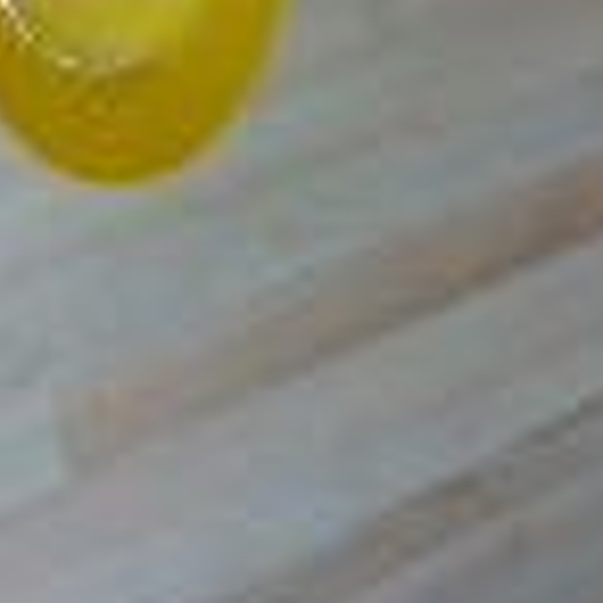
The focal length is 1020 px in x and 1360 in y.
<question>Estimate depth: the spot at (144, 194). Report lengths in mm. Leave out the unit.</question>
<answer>412</answer>
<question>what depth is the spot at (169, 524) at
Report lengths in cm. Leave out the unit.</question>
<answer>46.5</answer>
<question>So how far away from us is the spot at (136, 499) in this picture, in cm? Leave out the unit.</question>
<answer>45.4</answer>
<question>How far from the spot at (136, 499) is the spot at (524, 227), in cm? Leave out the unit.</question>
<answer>20.6</answer>
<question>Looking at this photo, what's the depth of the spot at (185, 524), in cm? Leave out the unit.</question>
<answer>46.8</answer>
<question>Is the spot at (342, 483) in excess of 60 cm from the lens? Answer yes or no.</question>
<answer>no</answer>
